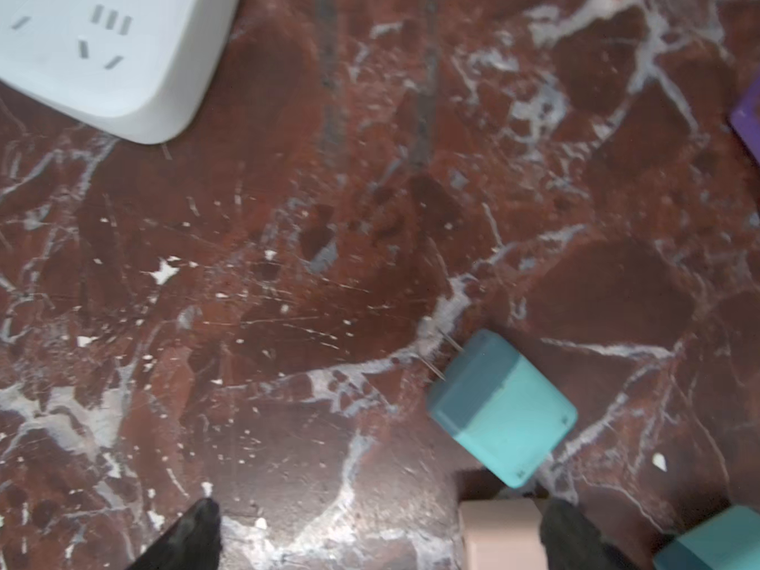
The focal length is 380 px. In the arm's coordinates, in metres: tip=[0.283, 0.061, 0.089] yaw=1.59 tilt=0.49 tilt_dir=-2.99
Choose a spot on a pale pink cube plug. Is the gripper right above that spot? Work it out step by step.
Pale pink cube plug: at (502, 560)
Spot straight below the gripper: (385, 418)
Offset right in the picture ≈ 0.047 m
Offset up in the picture ≈ -0.045 m
Picture right, in the arm's axes = (cos(yaw), sin(yaw)) = (cos(1.59), sin(1.59)) = (-0.019, 1.000)
Picture up, in the arm's axes = (-sin(yaw), cos(yaw)) = (-1.000, -0.019)
Move = offset right × picture right + offset up × picture up = 0.047 × (-0.019, 1.000) + (-0.045) × (-1.000, -0.019) = (0.044, 0.048) m
Goal = tip + move = (0.283, 0.061) + (0.044, 0.048) = (0.327, 0.109) m
Length of the move = √(0.044² + 0.048²) = 0.065 m
Lined up (within 0.02 m)? 0.065 ≥ 0.02, so no
